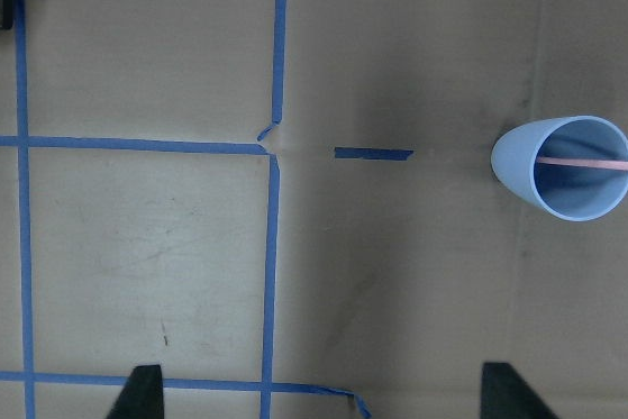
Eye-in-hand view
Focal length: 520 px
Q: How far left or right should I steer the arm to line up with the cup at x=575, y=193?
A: 23.2 cm to the right
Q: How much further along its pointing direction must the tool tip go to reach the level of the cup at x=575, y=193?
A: 27.8 cm
